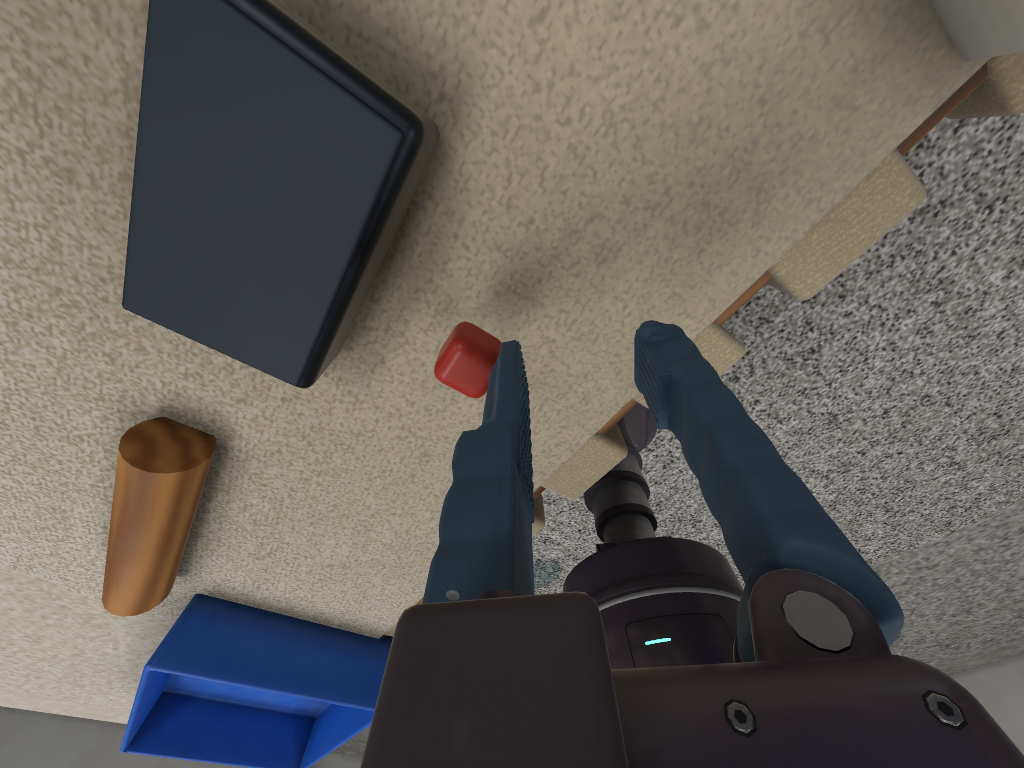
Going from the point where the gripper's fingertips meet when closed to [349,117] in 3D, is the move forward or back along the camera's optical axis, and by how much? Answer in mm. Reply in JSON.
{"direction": "back", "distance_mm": 48}

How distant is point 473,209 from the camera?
227 mm

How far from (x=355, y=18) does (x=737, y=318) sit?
122.0 centimetres

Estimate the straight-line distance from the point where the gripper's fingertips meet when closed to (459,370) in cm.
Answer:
3.7

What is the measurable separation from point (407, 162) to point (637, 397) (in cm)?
24.3

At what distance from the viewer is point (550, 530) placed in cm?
170.4

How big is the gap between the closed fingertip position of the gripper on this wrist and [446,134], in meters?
0.140

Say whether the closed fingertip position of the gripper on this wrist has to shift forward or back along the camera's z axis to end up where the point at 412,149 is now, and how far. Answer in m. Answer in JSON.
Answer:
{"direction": "back", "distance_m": 0.035}

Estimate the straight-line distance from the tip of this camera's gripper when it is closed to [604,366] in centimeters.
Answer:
11.1

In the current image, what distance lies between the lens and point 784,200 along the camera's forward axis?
226 millimetres

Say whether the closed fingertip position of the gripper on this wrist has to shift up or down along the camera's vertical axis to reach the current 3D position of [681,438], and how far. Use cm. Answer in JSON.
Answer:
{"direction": "down", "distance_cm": 3.3}

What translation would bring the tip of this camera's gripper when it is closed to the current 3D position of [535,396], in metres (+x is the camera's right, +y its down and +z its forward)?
(0.013, 0.020, 0.104)

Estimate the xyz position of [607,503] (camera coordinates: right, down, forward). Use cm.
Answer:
(19.4, 24.2, 72.9)

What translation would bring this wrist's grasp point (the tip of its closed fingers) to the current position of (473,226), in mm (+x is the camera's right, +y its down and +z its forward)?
(-32, -92, 29)

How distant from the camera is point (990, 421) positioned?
135.8cm

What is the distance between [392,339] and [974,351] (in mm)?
1864

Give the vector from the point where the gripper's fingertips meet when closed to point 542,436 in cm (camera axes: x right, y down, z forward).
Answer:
(2.1, 5.8, 12.9)

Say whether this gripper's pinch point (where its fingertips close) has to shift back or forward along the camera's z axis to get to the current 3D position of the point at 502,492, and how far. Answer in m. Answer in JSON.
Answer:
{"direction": "back", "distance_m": 0.097}

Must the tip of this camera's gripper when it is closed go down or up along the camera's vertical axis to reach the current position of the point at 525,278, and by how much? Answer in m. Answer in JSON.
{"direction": "up", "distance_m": 0.064}

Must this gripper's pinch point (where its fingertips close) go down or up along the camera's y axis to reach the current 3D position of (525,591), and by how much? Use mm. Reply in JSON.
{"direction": "down", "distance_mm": 68}
